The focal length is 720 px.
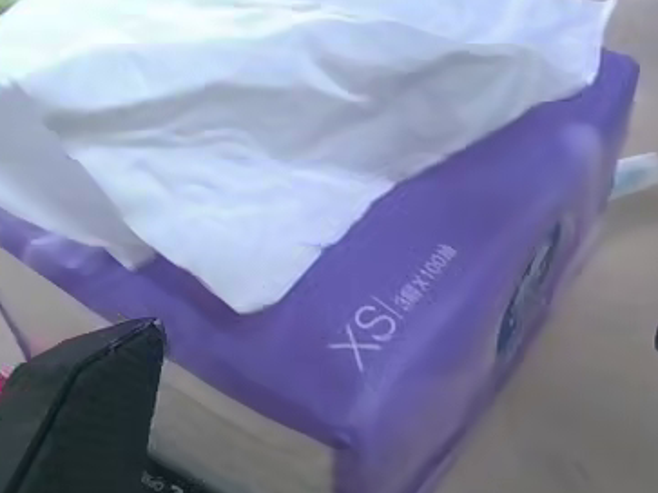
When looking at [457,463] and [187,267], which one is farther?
[457,463]

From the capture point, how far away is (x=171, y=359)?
113 mm

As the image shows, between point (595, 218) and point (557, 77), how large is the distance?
63 millimetres

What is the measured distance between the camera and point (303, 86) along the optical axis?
0.384 ft

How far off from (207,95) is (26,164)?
0.029 meters

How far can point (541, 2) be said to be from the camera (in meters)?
0.145

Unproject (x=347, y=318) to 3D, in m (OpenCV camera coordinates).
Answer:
(0.003, 0.011, 0.108)

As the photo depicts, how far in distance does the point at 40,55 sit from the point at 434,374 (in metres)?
0.077

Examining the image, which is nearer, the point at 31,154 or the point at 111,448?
the point at 111,448

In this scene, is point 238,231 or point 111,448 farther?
point 238,231

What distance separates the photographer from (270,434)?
10.9 centimetres

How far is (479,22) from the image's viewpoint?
137mm

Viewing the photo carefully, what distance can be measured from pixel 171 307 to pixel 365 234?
33 mm

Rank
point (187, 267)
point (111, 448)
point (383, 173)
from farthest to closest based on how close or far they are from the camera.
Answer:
1. point (383, 173)
2. point (187, 267)
3. point (111, 448)

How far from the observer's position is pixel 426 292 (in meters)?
0.113

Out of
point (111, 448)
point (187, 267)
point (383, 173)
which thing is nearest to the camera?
point (111, 448)

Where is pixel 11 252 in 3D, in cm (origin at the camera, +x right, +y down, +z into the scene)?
(-5.5, 0.1, 12.6)

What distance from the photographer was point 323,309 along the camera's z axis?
10.9 cm

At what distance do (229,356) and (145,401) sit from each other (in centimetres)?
1.5

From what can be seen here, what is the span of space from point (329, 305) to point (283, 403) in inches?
0.65

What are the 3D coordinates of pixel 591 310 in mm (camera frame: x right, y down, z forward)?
(67, 16, 178)

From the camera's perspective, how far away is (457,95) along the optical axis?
12.8 centimetres

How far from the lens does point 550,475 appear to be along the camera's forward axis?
0.455 ft
